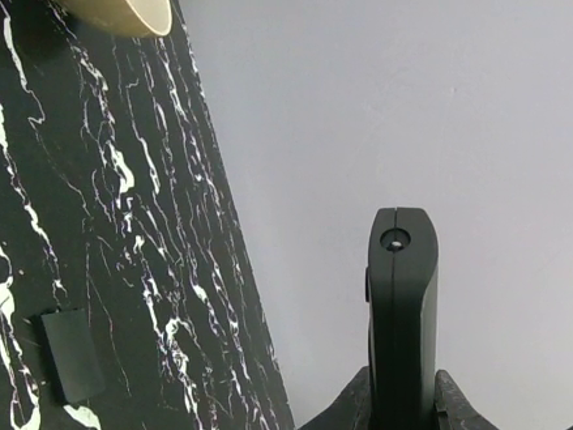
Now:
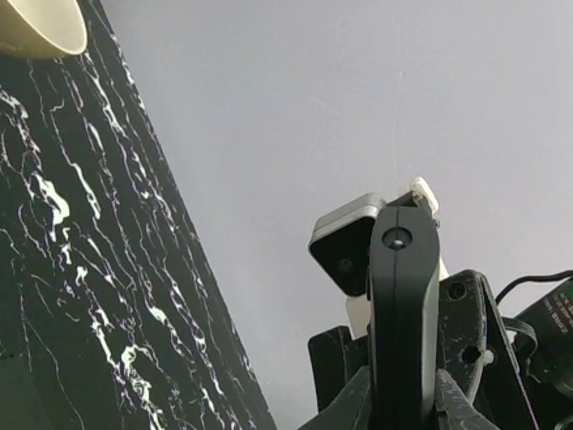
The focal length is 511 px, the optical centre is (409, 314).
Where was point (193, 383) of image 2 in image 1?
[225, 364]
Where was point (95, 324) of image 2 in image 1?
[146, 292]
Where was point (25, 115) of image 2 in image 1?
[105, 88]
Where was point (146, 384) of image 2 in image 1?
[185, 358]
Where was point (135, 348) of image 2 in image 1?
[177, 321]
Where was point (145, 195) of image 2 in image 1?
[198, 178]
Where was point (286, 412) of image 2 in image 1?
[301, 406]
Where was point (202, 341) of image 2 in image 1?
[236, 325]
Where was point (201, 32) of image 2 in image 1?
[265, 30]
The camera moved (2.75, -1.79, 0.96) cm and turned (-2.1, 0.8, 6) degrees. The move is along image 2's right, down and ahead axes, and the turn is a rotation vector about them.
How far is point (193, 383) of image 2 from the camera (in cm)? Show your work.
Same point in image 1: (225, 364)
Lens distortion: small
Corrected for the turn = (225, 364) rotated by (2.1, -0.8, -6) degrees = (223, 365)
Disparity in x = 223 - 193 = 30 px
Pixels from centre = 223 - 409 = -186 px
Depth = (focal length * move right - pixels from centre * move ahead) / disparity = (511 * 2.75 - (-186) * 0.96) / 30 = (1405.25 - (-178.56)) / 30 = 1583.81 / 30 = 52.8 cm
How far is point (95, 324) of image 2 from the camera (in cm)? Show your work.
Same point in image 1: (146, 292)
Lens distortion: small
Corrected for the turn = (146, 292) rotated by (2.1, -0.8, -6) degrees = (135, 301)
Disparity in x = 135 - 95 = 40 px
Pixels from centre = 135 - 409 = -274 px
Depth = (focal length * move right - pixels from centre * move ahead) / disparity = (511 * 2.75 - (-274) * 0.96) / 40 = (1405.25 - (-263.04)) / 40 = 1668.29 / 40 = 41.7 cm
